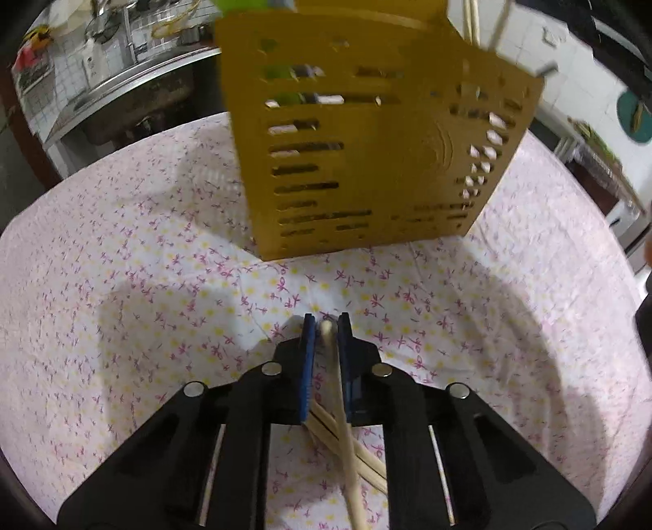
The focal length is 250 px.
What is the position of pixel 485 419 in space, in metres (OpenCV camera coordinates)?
(0.045, 0.045, 0.050)

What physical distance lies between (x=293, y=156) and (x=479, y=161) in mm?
100

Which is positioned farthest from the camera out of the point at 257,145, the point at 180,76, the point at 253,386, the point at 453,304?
the point at 180,76

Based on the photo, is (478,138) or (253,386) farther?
(478,138)

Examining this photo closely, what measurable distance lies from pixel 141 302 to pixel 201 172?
12.5 cm

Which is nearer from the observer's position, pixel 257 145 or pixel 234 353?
pixel 257 145

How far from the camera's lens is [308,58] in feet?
0.200

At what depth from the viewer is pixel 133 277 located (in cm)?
14.0

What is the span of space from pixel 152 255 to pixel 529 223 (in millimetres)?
342

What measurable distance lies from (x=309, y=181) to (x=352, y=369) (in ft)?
0.260

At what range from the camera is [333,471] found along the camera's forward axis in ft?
0.312

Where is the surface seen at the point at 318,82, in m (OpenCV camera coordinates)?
(-0.003, -0.060, 0.069)

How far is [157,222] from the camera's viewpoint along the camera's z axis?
0.542 ft

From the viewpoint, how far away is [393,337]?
0.136 meters

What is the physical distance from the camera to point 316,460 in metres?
0.099

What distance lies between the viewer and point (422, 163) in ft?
0.360

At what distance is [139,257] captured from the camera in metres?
0.148
